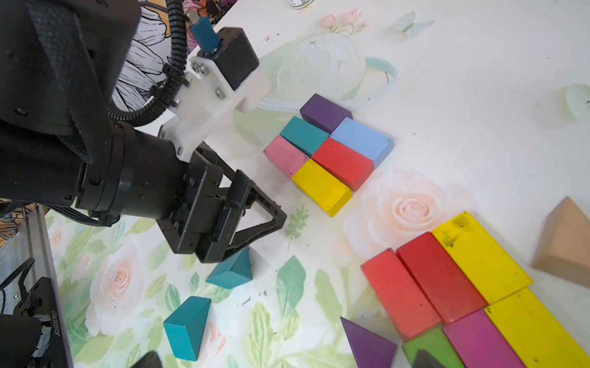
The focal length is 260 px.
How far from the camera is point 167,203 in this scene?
18.8 centimetres

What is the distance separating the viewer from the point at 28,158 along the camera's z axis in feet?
0.43

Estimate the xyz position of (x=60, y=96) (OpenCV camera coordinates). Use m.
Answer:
(-0.103, -0.036, 0.116)

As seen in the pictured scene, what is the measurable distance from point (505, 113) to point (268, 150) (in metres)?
0.23

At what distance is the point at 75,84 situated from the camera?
109mm

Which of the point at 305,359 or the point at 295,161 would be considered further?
the point at 295,161

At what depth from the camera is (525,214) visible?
205 millimetres

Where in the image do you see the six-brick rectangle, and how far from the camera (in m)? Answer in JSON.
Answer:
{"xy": [326, 152], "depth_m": 0.285}

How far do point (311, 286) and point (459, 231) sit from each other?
0.13 metres

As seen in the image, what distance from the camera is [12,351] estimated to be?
0.28 meters

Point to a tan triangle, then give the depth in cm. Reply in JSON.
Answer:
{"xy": [583, 251], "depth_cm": 16.0}

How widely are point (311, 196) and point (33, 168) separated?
20.4 cm

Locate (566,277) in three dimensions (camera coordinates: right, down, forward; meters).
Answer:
(0.177, 0.058, 0.174)

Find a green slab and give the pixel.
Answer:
(432, 348)

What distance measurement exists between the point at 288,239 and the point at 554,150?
0.23m

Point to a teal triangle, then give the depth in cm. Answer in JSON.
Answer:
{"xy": [231, 270], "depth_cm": 24.3}

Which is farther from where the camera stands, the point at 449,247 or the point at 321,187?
the point at 321,187

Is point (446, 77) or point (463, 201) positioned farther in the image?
point (446, 77)

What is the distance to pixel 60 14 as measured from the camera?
0.325 ft

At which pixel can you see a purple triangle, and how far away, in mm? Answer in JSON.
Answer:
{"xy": [370, 353], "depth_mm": 171}

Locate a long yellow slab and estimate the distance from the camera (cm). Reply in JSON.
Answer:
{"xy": [550, 348], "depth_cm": 15.3}

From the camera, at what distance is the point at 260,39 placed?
0.48 meters

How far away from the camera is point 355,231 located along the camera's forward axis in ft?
0.81
